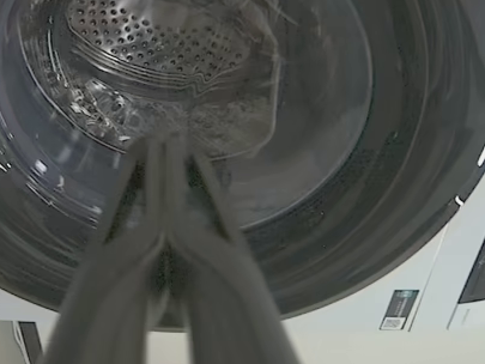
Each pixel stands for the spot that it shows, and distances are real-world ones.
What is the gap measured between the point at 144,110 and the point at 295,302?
0.238m

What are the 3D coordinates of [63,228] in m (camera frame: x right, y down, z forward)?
(-0.179, 0.046, 0.583)

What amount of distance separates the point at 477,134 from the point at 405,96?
75 millimetres

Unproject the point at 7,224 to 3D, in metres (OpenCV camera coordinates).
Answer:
(-0.230, 0.042, 0.564)

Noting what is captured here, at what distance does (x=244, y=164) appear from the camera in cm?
59.4

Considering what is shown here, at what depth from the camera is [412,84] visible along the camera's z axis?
18.97 inches

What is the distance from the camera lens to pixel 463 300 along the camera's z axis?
2.478 ft

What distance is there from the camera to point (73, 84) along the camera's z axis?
1.806ft

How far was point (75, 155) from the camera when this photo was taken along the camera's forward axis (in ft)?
1.944

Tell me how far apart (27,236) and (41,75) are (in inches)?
6.32

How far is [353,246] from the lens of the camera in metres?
0.565

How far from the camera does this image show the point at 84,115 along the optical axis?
0.573 metres

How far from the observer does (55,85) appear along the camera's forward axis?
0.547 m

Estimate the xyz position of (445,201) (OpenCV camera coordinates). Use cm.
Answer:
(17.4, 1.5, 53.8)

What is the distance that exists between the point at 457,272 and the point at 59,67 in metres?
0.501

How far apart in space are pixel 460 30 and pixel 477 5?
2.4 centimetres

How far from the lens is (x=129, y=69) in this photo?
1.796 ft
